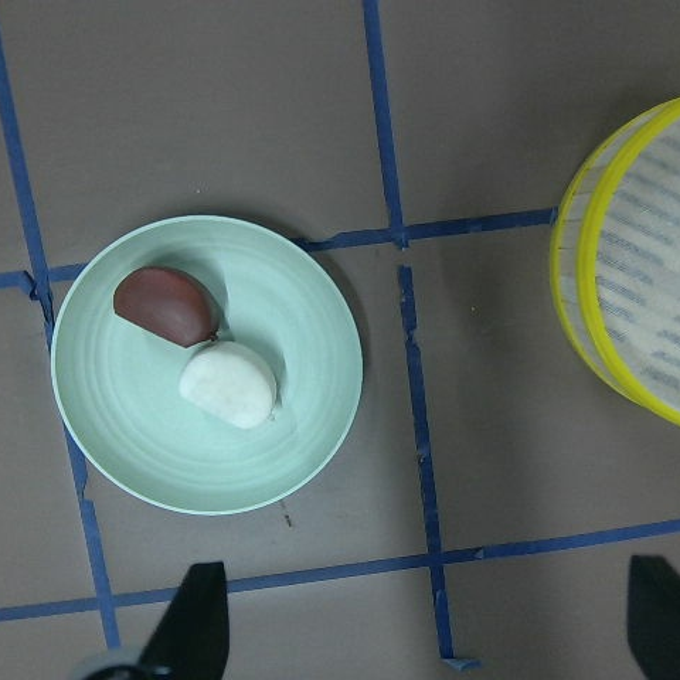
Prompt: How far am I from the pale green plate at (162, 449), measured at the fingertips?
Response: 33.7 cm

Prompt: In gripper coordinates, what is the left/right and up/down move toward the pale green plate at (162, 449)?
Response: left 16.1 cm, then down 5.0 cm

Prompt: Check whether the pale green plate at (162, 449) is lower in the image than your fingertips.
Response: no

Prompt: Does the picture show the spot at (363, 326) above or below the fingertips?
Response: above

